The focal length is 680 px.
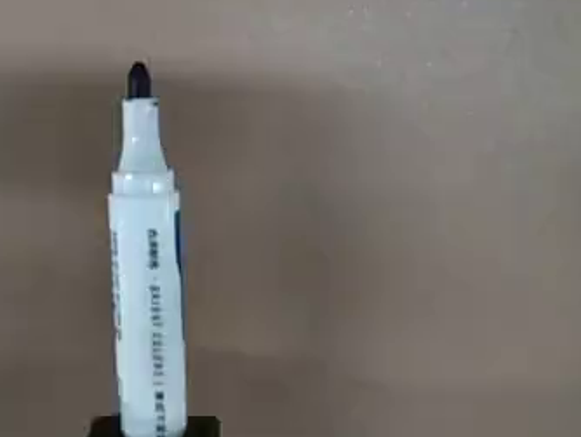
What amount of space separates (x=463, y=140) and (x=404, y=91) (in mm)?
21

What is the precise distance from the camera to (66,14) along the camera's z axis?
17.4 cm

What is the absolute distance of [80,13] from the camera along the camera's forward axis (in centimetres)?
17.4

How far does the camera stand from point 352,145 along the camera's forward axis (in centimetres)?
18.5

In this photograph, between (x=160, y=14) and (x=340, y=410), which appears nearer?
(x=160, y=14)

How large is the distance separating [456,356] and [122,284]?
0.107 m

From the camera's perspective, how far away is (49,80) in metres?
0.177

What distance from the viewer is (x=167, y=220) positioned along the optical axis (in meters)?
0.131

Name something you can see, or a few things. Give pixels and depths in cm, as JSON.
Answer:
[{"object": "blue-and-white marker", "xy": [150, 277], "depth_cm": 13.2}]

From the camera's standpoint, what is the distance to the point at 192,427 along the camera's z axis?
13.8 centimetres

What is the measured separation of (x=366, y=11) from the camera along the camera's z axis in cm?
17.9

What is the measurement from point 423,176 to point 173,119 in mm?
69

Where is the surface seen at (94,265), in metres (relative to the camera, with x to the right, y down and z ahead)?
(-0.056, 0.013, 0.187)

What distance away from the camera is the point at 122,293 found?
0.132 metres

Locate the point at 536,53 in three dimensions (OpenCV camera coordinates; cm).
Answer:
(6.3, -4.3, 18.4)

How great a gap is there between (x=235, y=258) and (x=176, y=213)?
5.8 cm
